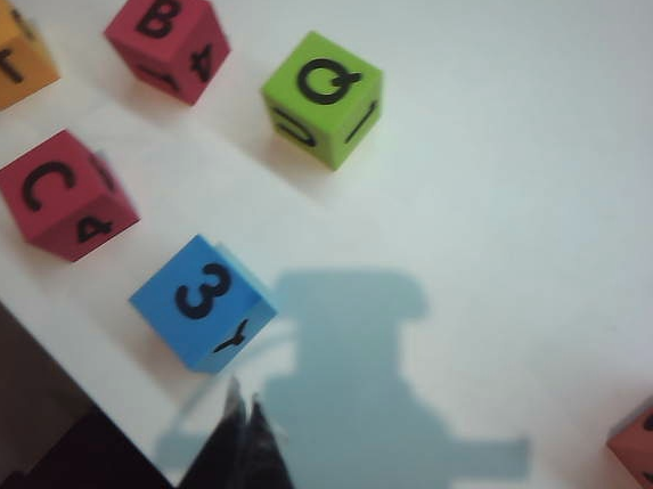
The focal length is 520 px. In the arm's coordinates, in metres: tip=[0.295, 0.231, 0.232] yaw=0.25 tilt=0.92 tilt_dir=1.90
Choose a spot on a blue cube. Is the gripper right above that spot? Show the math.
Blue cube: pixel (205, 306)
Going straight down, the gripper lands at: (319, 415)
Offset right in the image: about -0.055 m
Offset up in the image: about 0.051 m
Image right, in the arm's axes = (cos(yaw), sin(yaw)) = (cos(0.25), sin(0.25)) = (0.969, 0.247)
Image up, in the arm's axes = (-sin(yaw), cos(yaw)) = (-0.247, 0.969)
Move = offset right * image right + offset up * image up = -0.055 * (0.969, 0.247) + 0.051 * (-0.247, 0.969) = (-0.066, 0.036) m
Target = tip + move = (0.295, 0.231) + (-0.066, 0.036) = (0.229, 0.267) m
Length of the move = sqrt((-0.066)^2 + 0.036^2) = 0.075 m
Lined up (within 0.02 m)? 0.075 >= 0.02, so no
